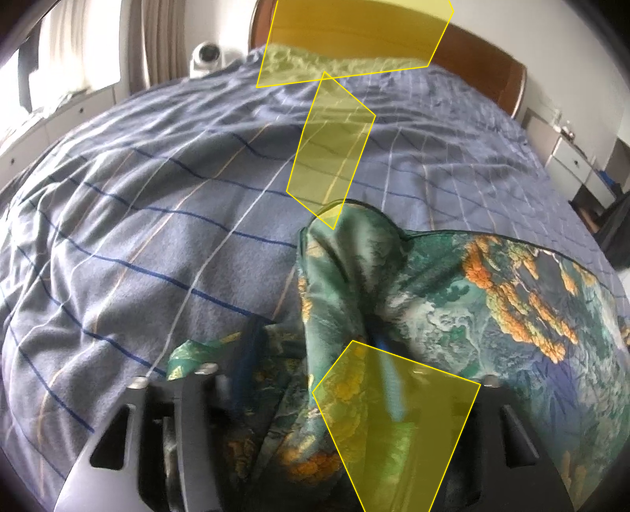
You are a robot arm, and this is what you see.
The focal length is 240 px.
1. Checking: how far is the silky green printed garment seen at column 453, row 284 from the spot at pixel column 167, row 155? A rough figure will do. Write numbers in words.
Twenty-four centimetres.
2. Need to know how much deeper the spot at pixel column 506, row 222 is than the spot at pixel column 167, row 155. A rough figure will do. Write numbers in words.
Seven centimetres.
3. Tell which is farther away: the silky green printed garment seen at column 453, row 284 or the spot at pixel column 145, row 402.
The silky green printed garment seen at column 453, row 284.
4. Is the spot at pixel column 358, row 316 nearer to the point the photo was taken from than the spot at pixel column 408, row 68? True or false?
True.
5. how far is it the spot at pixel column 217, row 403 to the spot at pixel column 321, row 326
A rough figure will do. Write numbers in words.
Five centimetres.
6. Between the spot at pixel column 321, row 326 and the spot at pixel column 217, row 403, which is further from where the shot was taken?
The spot at pixel column 321, row 326.
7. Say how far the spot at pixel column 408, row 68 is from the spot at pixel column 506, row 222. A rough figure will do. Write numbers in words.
One hundred ten centimetres.
